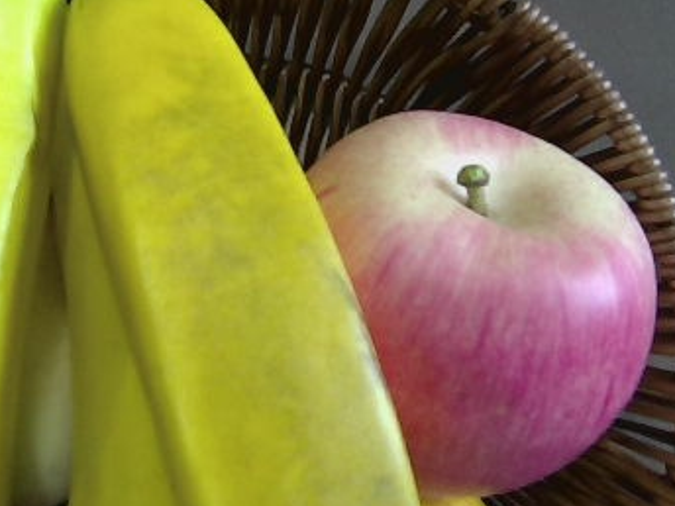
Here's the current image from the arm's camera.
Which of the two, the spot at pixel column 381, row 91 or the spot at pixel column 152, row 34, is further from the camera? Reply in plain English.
Probably the spot at pixel column 381, row 91.
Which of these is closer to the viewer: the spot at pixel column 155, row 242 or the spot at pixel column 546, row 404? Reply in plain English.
Closer: the spot at pixel column 155, row 242
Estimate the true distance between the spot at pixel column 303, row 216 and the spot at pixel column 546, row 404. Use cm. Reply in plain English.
Looks like 5.9 centimetres.
